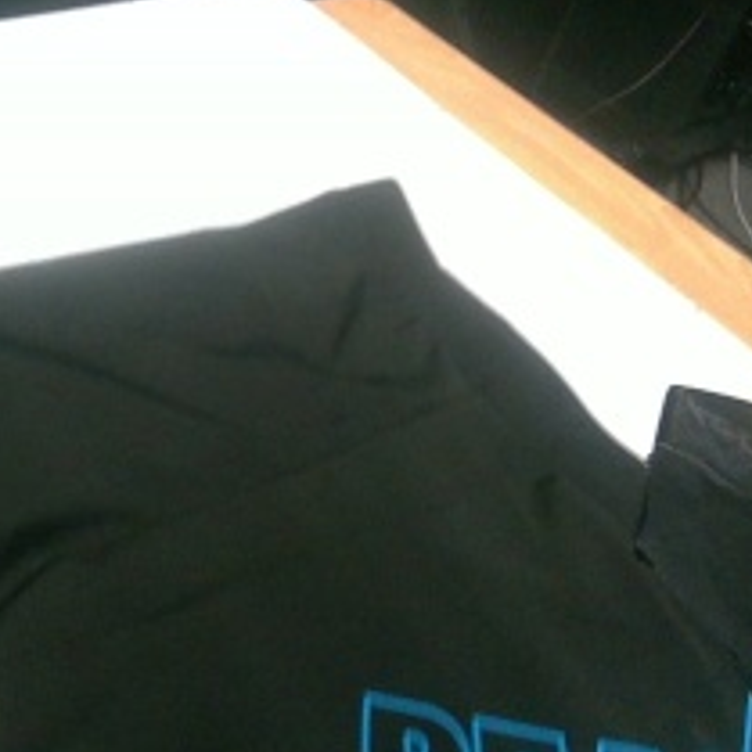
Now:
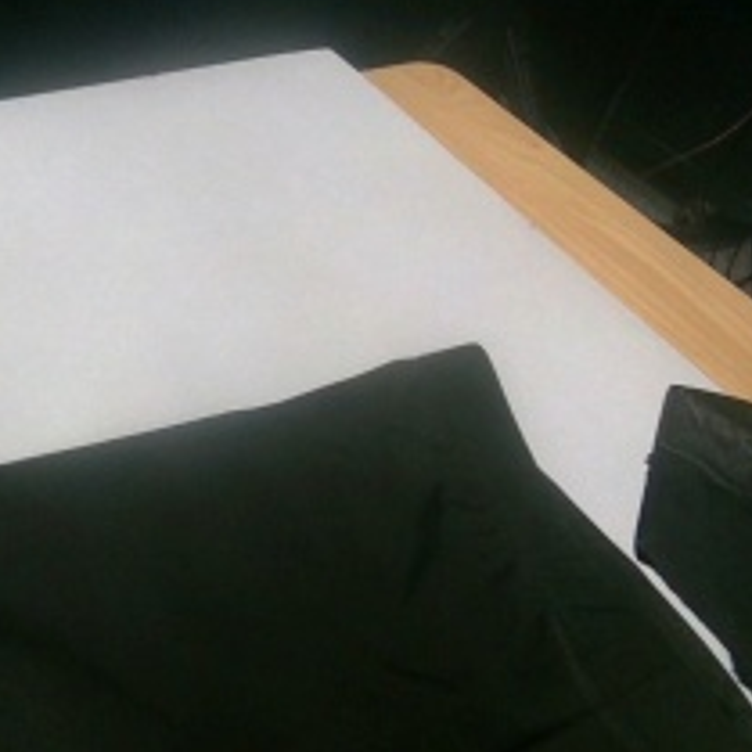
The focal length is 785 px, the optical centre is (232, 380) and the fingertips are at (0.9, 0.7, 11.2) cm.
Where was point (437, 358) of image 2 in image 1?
[361, 189]
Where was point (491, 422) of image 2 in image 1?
[405, 238]
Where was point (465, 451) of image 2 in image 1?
[385, 255]
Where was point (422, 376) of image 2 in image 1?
[350, 203]
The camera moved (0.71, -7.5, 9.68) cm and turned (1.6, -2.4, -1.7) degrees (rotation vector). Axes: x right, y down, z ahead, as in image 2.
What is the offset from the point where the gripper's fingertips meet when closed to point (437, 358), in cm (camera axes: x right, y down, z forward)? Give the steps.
In image 1: (361, 189)
Lens distortion: small
With the camera's turn undone = (361, 189) rotated by (-1.6, 2.4, 1.7) degrees = (399, 215)
Disparity in y = 215 - 358 = -143 px
Pixels from centre = 215 - 380 = -165 px
Depth = (focal length · move down - pixels from centre · move ahead) / disparity = (785 · (-7.5) - (-165) · 9.68) / (-143) = (-5887.5 - (-1597.2)) / (-143) = -4290.3 / (-143) = 30.0 cm
Right of the camera = (x - centre x) · depth / focal length = (437 - 232) · 30.0 / 785 = 7.8 cm
Down from the camera = (y - centre y) · depth / focal length = (358 - 380) · 30.0 / 785 = -0.8 cm
Offset = (right, down, depth) - fingertips = (7.8, -0.8, 30.0) - (0.9, 0.7, 11.2) = (6.9, -1.5, 18.8) cm
Would closing now pinch that exact spot? no
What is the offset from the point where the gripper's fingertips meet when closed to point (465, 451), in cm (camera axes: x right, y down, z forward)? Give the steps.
In image 1: (385, 255)
Lens distortion: small
With the camera's turn undone = (385, 255) rotated by (-1.6, 2.4, 1.7) degrees = (422, 281)
Disparity in y = 281 - 451 = -170 px
Pixels from centre = 281 - 380 = -99 px
Depth = (focal length · move down - pixels from centre · move ahead) / disparity = (785 · (-7.5) - (-99) · 9.68) / (-170) = (-5887.5 - (-958.32)) / (-170) = -4929.18 / (-170) = 29.0 cm
Right of the camera = (x - centre x) · depth / focal length = (465 - 232) · 29.0 / 785 = 8.6 cm
Down from the camera = (y - centre y) · depth / focal length = (451 - 380) · 29.0 / 785 = 2.6 cm
Offset = (right, down, depth) - fingertips = (8.6, 2.6, 29.0) - (0.9, 0.7, 11.2) = (7.7, 1.9, 17.8) cm
Would closing now pinch that exact spot? no
